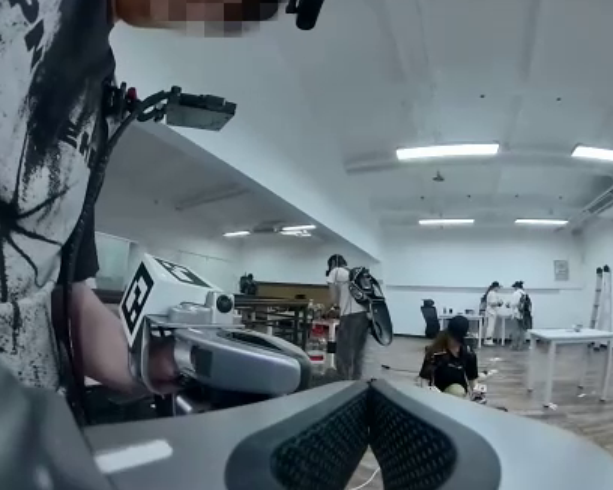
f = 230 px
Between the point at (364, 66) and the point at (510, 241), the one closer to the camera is the point at (364, 66).
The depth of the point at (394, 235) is 5.42 m.
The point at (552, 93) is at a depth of 1.50 m.
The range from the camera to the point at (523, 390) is 1.50 m.
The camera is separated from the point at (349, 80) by 2.55 m.
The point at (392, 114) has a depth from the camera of 2.87 m.
